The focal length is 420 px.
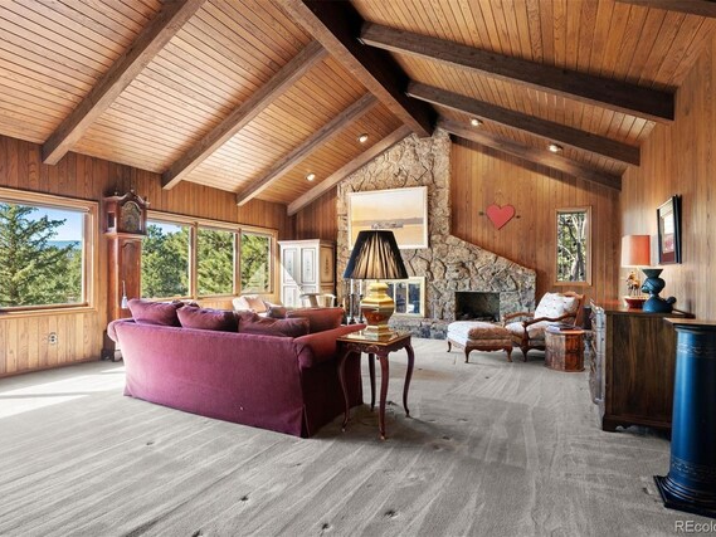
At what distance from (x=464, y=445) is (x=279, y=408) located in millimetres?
1350

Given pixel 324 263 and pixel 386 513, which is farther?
pixel 324 263

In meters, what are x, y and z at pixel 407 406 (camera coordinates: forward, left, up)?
(3.54, -0.42, -1.18)

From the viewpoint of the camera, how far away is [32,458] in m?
2.67

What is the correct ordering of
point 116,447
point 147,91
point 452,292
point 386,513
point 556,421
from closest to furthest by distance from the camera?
point 386,513
point 116,447
point 556,421
point 147,91
point 452,292

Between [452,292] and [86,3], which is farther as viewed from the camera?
[452,292]

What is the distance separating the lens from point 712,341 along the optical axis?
7.08 ft

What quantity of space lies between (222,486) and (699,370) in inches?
104

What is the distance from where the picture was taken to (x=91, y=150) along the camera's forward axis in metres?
5.42

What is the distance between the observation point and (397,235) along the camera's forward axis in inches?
328

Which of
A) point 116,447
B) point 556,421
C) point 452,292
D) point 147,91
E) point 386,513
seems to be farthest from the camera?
point 452,292

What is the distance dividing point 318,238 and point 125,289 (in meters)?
4.38

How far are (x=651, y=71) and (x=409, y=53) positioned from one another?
2.20m

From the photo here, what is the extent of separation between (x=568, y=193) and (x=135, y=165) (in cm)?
703

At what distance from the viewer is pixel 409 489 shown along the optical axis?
2.31 meters

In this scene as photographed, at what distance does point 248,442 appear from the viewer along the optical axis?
2.94 m

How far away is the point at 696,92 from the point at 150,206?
6579 mm

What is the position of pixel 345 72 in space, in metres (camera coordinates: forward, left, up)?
(6.00, 0.18, 2.84)

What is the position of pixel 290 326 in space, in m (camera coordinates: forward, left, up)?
(3.13, 0.51, -0.44)

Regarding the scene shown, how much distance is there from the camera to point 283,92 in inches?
223

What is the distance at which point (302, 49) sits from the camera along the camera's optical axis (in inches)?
207

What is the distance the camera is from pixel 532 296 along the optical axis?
7.21 m
